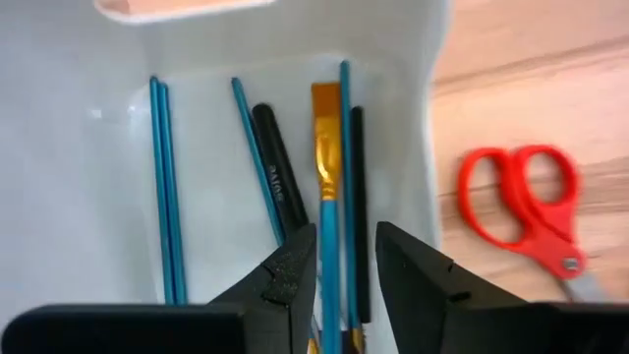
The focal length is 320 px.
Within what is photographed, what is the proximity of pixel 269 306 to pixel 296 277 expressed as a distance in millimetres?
13

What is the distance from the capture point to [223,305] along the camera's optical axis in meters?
0.036

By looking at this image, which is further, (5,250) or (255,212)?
(255,212)

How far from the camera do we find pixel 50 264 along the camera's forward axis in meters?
0.138

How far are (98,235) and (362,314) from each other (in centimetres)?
13.3

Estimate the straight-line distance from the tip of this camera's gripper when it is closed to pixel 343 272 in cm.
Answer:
5.1

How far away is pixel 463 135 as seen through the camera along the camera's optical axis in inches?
6.12

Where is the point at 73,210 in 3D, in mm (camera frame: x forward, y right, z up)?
(139, -107, -14)

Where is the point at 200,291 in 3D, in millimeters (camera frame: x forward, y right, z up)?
(163, -60, -57)

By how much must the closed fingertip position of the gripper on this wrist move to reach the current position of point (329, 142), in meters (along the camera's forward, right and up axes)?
(0.038, -0.004, 0.037)

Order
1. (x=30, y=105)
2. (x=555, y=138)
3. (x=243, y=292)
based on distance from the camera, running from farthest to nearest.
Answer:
(x=555, y=138) > (x=30, y=105) > (x=243, y=292)

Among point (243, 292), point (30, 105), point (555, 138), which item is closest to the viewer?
point (243, 292)

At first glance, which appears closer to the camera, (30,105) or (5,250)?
(5,250)

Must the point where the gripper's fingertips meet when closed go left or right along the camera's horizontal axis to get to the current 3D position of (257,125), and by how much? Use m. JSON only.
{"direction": "left", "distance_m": 0.038}

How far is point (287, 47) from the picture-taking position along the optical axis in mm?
152

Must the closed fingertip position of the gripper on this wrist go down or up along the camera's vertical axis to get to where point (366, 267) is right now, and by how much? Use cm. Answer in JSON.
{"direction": "down", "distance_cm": 2.3}

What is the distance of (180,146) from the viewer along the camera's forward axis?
157mm

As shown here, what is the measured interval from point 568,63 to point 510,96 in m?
0.031

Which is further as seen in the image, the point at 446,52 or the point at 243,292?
the point at 446,52

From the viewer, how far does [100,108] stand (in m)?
0.152

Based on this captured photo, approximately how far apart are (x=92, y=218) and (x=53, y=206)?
2.8 cm

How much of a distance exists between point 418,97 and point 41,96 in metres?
0.169

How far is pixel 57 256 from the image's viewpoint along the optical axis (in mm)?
139

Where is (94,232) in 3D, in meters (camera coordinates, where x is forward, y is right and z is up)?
(0.151, -0.106, -0.025)

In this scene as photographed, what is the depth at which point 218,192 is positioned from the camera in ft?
0.521

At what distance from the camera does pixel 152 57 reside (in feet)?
0.495

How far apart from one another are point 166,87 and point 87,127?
0.041m
